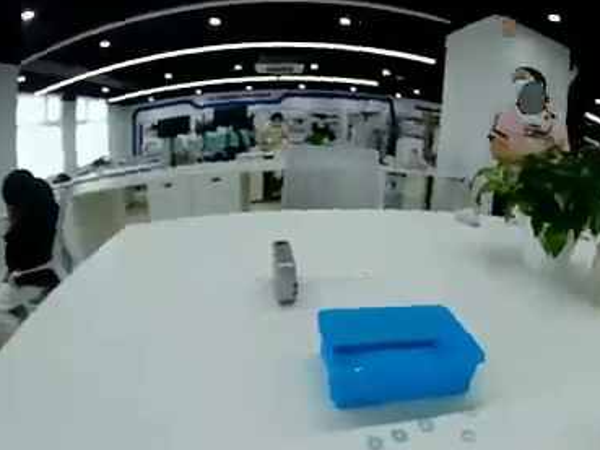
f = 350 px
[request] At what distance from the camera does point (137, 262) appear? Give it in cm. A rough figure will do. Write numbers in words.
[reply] Seventy-five centimetres.
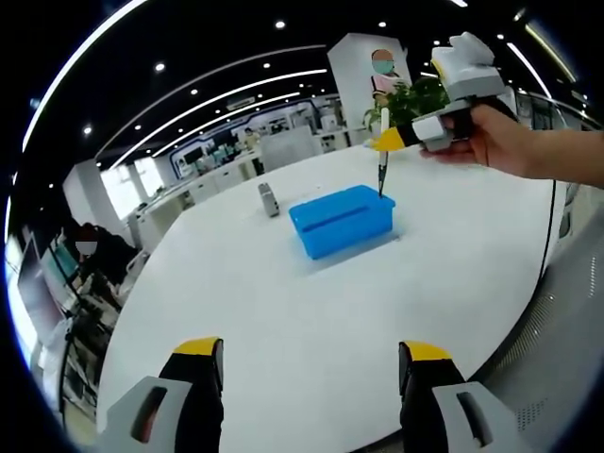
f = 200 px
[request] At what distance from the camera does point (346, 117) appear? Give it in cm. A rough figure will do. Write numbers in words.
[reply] Two hundred ninety-seven centimetres.
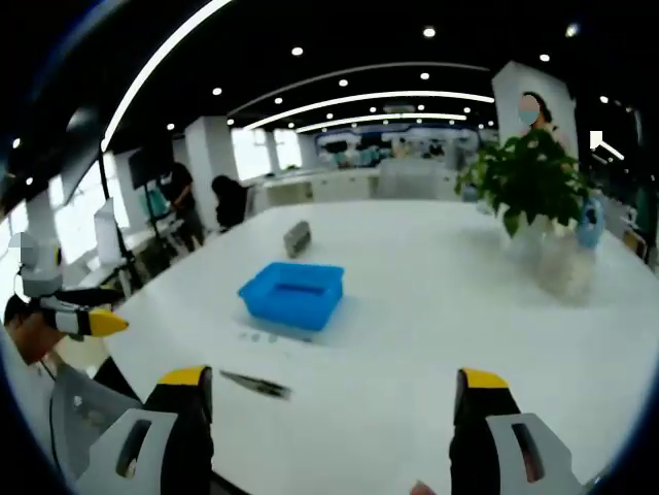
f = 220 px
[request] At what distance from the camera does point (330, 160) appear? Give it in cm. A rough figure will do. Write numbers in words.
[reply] Five hundred nine centimetres.
